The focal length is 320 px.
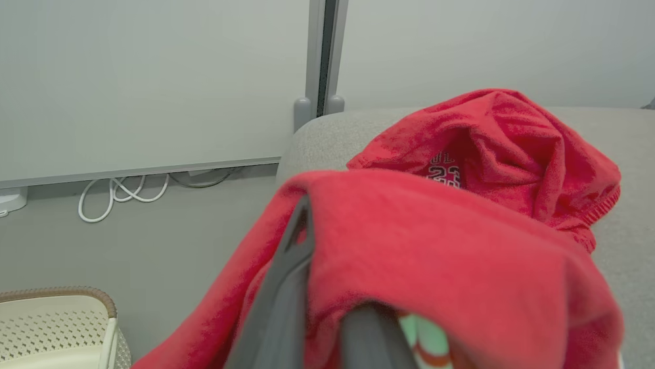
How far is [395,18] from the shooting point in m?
0.65

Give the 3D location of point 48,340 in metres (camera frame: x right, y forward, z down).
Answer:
(-0.430, 0.469, 0.240)

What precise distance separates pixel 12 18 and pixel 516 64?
101.8 centimetres

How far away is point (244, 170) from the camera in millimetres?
884

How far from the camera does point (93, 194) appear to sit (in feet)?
2.52

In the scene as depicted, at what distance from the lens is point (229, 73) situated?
2.103 ft

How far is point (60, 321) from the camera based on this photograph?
1.483 ft

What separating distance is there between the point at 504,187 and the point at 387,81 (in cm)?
53.9

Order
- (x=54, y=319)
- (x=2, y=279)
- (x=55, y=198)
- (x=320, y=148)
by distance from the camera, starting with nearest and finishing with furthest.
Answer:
(x=320, y=148), (x=54, y=319), (x=2, y=279), (x=55, y=198)

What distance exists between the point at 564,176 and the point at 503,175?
0.05m

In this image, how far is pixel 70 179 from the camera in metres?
0.71

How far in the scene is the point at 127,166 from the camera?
2.366ft

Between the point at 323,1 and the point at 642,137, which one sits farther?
the point at 323,1

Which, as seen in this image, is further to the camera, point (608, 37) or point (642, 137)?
point (608, 37)

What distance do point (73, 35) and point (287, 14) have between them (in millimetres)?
370

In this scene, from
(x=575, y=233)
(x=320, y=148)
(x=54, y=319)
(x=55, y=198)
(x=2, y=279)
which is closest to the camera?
(x=575, y=233)

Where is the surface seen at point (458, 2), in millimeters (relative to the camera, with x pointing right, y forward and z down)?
(267, 647, -371)

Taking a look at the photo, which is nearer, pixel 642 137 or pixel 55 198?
pixel 642 137

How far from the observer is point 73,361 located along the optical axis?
0.49 metres

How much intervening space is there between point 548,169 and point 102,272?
0.74 m

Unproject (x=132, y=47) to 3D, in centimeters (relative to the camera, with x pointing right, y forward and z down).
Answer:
(-35.1, 56.6, -24.7)

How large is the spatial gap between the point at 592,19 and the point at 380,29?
53.7 cm

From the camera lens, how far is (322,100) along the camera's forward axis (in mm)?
744
